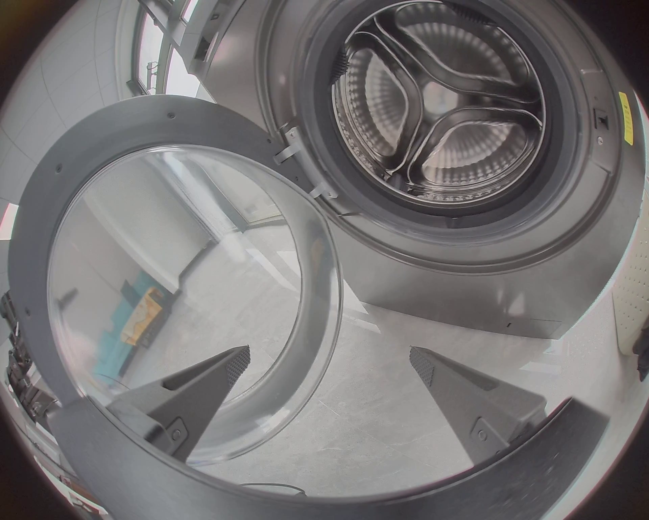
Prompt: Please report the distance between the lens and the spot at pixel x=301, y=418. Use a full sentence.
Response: Seen from the camera, the spot at pixel x=301, y=418 lies at a depth of 40.6 cm.

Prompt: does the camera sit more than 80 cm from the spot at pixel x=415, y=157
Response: No

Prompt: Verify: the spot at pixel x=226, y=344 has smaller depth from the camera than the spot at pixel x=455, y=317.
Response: No

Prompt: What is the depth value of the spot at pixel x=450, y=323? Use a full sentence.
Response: From the lens, the spot at pixel x=450, y=323 is about 37.5 cm away.

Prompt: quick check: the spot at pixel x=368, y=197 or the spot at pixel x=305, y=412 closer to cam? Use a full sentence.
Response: Between the spot at pixel x=368, y=197 and the spot at pixel x=305, y=412, the lens is nearest to the spot at pixel x=368, y=197.

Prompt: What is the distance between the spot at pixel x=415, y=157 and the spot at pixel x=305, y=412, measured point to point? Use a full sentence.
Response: The straight-line distance between the spot at pixel x=415, y=157 and the spot at pixel x=305, y=412 is 77.7 cm.

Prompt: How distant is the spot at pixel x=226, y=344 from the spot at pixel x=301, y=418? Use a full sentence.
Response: The distance separating the spot at pixel x=301, y=418 and the spot at pixel x=226, y=344 is roughly 62.3 cm.

